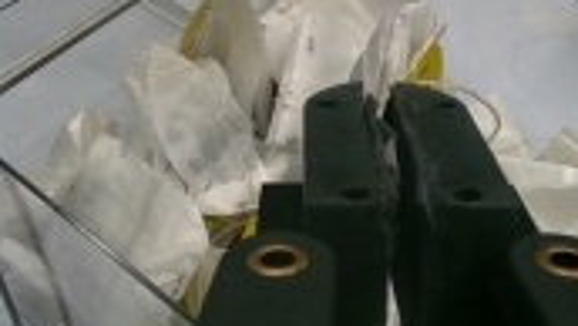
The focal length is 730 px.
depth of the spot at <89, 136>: 20.7 centimetres
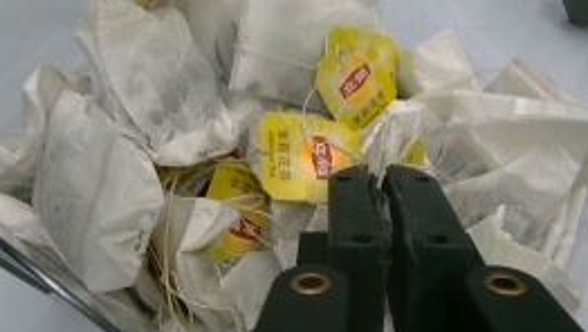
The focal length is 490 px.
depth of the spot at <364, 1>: 17.0 centimetres
